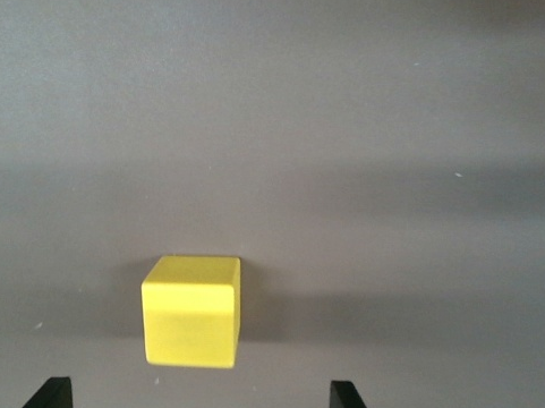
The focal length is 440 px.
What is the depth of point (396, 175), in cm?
25.6
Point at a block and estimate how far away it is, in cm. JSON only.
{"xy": [192, 292], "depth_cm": 23.4}
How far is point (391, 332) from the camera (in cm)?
28.2
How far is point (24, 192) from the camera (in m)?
0.277
